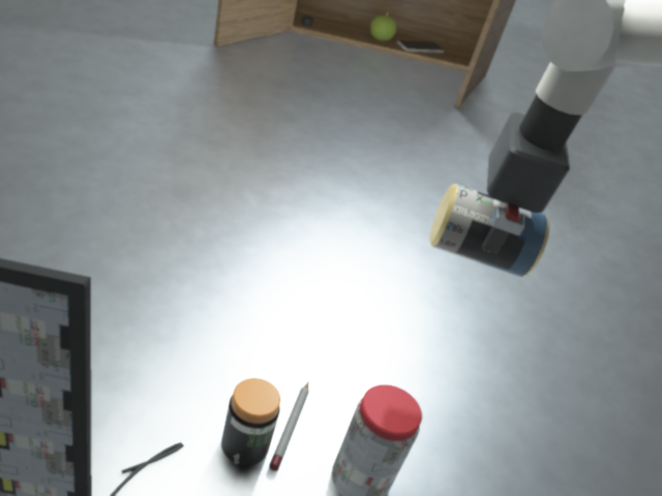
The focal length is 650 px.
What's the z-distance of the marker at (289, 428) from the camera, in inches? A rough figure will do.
32 in.
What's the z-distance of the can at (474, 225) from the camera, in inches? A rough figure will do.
27 in.
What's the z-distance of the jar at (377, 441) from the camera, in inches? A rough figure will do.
28 in.
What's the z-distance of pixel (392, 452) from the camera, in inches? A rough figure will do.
28 in.
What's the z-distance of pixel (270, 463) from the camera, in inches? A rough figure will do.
31 in.
